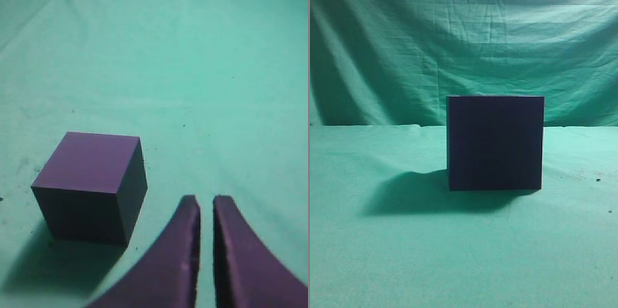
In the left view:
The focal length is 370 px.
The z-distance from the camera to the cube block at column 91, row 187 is 22.3cm.
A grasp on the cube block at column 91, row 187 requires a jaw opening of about 7.9cm.
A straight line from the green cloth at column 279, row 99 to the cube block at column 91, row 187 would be 22.9cm long.
